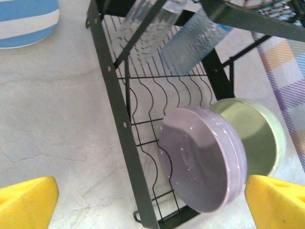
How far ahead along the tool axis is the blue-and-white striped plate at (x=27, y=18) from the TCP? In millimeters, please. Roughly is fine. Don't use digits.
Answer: two hundred seventy-nine millimetres
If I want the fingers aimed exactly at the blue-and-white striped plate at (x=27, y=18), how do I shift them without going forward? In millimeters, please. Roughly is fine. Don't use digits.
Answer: left two hundred four millimetres, up eighty-one millimetres
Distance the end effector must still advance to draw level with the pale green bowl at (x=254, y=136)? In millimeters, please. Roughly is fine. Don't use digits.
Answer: two hundred one millimetres
